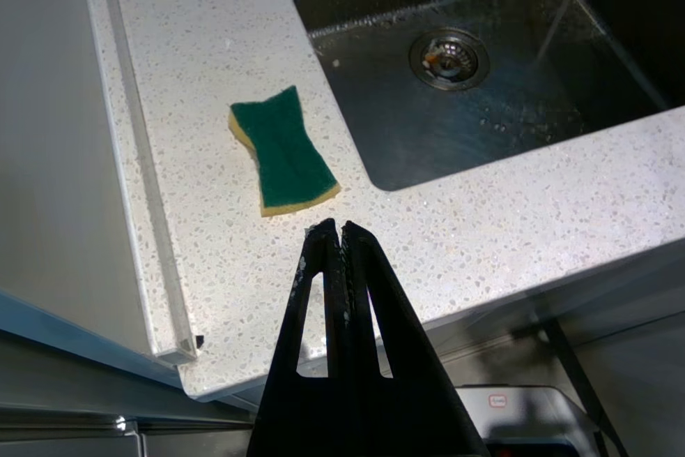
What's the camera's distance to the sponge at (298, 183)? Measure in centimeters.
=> Approximately 31.6 cm.
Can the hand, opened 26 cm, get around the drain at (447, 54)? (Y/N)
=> Y
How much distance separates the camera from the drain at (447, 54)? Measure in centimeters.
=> Roughly 62.9 cm.
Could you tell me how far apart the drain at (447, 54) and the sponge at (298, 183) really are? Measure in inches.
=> Looks like 17.3 in.
